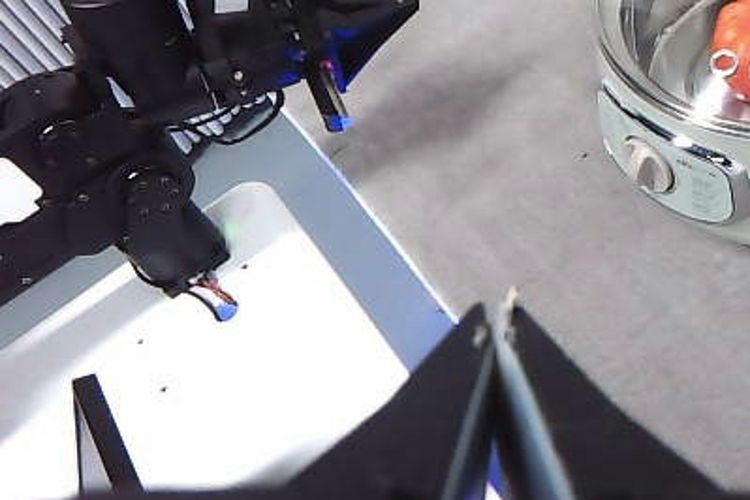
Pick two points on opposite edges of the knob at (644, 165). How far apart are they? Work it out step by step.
True size ~ 3.7 cm
Endpoints: (624, 145), (668, 189)
Apparent size = sqrt((668 - 624)**2 + (189 - 145)**2) = 62 px
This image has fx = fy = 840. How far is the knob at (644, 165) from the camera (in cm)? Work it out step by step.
Distance = focal length * true size / apparent size = 840 * 3.7 / 62 = 50.1 cm
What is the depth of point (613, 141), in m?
0.55
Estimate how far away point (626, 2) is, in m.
0.56
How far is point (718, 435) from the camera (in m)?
0.50
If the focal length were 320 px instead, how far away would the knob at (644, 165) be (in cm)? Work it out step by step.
Distance = focal length * true size / apparent size = 320 * 3.7 / 62 = 19.1 cm
